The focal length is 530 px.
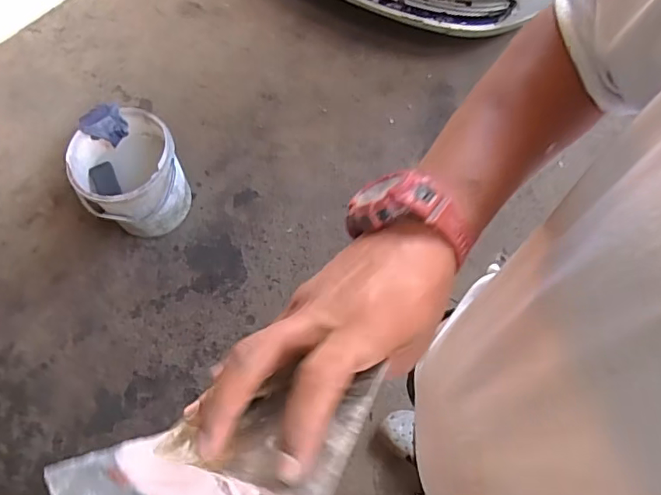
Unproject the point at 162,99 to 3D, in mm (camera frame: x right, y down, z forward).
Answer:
(-625, -546, 1872)

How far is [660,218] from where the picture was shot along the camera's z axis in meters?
0.260

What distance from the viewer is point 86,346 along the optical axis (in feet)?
4.880

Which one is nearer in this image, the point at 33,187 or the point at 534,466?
the point at 534,466

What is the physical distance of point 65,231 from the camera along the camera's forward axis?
63.42 inches

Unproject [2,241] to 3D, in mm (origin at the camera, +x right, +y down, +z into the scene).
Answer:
(-1080, -22, 1642)

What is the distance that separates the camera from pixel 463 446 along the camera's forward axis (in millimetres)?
400

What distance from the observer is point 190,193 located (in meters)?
1.659

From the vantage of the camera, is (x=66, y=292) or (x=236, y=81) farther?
(x=236, y=81)

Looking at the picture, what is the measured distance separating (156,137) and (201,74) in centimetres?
47.4

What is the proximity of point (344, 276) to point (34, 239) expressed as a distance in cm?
157.4

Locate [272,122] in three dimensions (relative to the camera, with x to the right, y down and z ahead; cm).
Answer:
(-20.8, -44.0, 181.1)

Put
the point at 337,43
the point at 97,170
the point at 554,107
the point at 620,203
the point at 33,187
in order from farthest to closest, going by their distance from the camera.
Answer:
1. the point at 337,43
2. the point at 33,187
3. the point at 97,170
4. the point at 554,107
5. the point at 620,203

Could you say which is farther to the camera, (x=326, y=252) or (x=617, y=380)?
(x=326, y=252)

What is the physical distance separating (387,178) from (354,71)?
1.688 metres

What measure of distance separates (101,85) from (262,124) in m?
0.637

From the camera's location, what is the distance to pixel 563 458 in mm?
300

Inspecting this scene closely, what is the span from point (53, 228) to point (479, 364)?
5.139 ft

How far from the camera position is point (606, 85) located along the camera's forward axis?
376mm

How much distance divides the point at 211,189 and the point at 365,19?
91.6 cm

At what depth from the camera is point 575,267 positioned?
310 mm

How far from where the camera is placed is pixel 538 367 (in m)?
0.326

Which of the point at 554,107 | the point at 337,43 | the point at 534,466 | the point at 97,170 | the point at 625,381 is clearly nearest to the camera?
the point at 625,381
